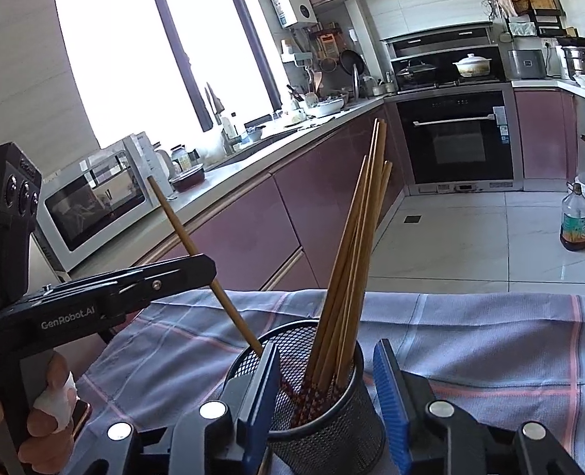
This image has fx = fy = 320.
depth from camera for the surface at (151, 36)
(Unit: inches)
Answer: The camera is 54.7 in from the surface at (151, 36).
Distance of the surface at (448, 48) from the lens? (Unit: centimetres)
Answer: The camera is 194.6 cm from the surface at (448, 48).
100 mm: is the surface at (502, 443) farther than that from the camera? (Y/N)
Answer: N.
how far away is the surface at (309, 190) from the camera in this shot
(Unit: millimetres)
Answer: Approximately 1295 mm.
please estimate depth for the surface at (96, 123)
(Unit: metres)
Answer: 1.174 m.
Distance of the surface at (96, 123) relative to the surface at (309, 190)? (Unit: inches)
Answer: That's roughly 40.6 in.
